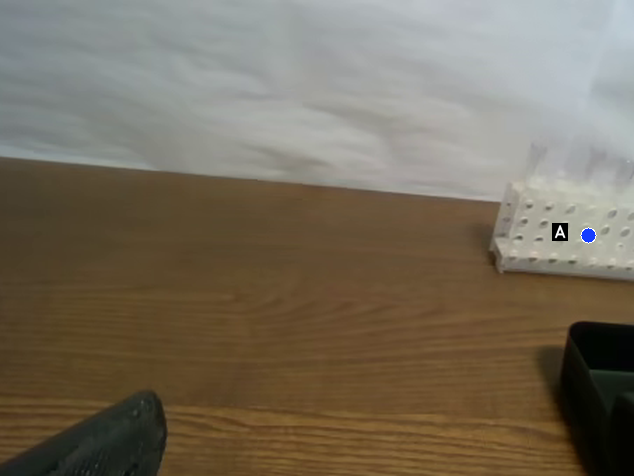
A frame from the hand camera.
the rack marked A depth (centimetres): 48
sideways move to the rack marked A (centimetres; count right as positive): +19
